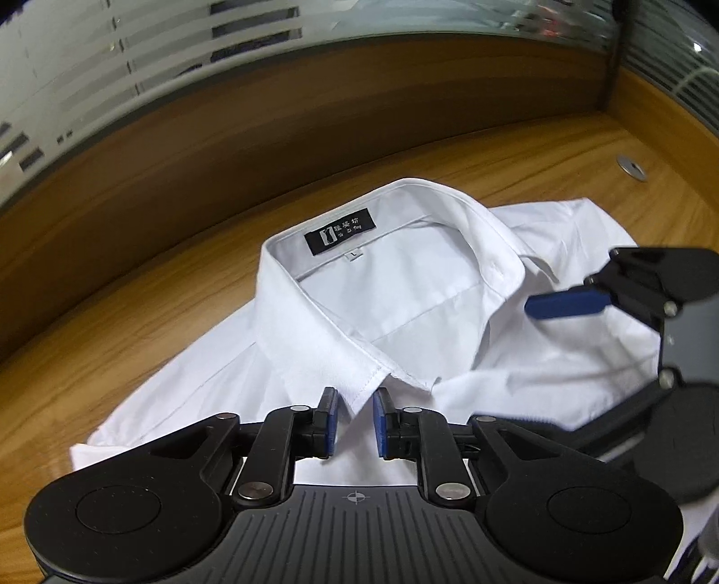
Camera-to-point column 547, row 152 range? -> I'd say 34.9 centimetres.
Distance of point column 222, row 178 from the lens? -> It's 26.0 centimetres away.
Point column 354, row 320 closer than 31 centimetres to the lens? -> Yes
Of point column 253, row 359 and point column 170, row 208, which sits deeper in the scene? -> Point column 170, row 208 is farther.
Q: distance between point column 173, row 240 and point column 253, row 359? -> Close to 15.7 centimetres.
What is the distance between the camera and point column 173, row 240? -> Looks like 27.7 centimetres.
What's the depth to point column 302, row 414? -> I'd estimate 10.1 centimetres.
